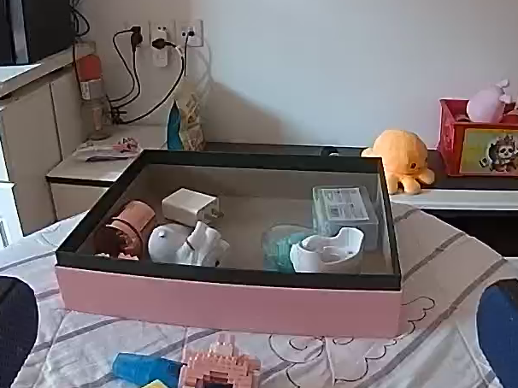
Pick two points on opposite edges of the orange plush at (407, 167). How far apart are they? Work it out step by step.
Actual size ~ 18.0 cm
Opposite edges: (381, 133), (423, 189)
Size in pixels = sqrt((423 - 381)**2 + (189 - 133)**2) = 70 px
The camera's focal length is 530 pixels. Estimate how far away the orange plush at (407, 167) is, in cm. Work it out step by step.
Depth = focal length * actual size / size in pixels = 530 * 18.0 / 70 = 136.3 cm
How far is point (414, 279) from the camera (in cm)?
45.2
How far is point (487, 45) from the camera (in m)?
1.460
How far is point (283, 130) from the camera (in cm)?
164.9
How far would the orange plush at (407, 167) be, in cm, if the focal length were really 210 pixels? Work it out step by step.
Depth = focal length * actual size / size in pixels = 210 * 18.0 / 70 = 54.0 cm
